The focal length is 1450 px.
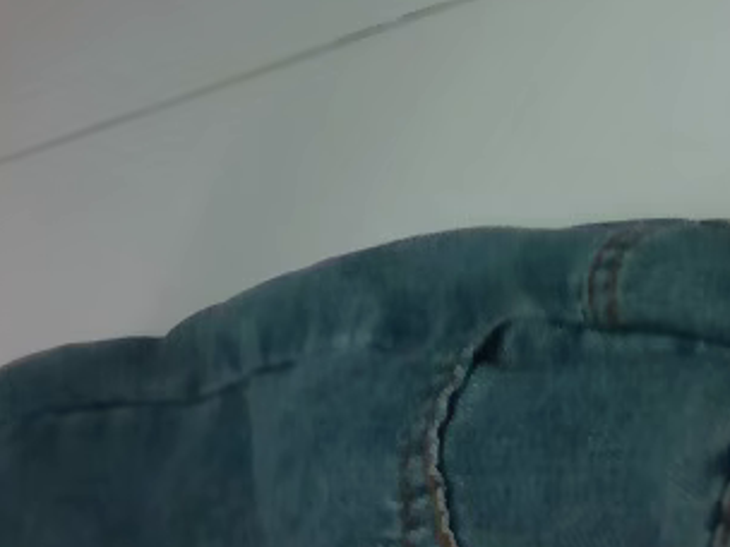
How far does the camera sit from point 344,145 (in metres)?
0.470

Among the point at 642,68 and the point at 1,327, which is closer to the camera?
the point at 642,68

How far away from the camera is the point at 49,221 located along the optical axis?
23.20 inches

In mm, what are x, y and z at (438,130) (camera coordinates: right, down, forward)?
(22, -43, 438)

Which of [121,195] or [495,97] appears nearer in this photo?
[495,97]

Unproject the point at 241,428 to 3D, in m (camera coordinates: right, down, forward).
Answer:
(-0.032, 0.041, 0.394)

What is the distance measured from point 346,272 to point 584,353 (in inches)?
3.63

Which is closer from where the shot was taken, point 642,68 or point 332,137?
point 642,68

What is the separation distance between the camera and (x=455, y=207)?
40.8 cm

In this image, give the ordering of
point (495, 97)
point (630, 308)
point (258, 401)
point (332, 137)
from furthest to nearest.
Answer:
point (332, 137)
point (495, 97)
point (258, 401)
point (630, 308)

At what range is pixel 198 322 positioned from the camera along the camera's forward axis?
1.389 feet

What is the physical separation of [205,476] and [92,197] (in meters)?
0.205

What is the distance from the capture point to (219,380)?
1.344 feet

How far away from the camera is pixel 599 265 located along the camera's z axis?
27.8 centimetres

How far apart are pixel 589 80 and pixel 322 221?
9.9 centimetres

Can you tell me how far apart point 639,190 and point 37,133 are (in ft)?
1.209

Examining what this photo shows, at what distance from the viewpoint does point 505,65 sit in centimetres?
43.5

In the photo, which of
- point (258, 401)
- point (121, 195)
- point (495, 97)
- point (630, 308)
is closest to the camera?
point (630, 308)

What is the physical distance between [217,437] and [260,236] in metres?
0.087

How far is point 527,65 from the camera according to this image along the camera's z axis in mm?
427

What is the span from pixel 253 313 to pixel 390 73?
122mm

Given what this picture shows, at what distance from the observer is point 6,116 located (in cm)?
69.6

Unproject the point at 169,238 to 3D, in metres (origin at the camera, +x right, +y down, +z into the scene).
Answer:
(-0.068, -0.012, 0.513)
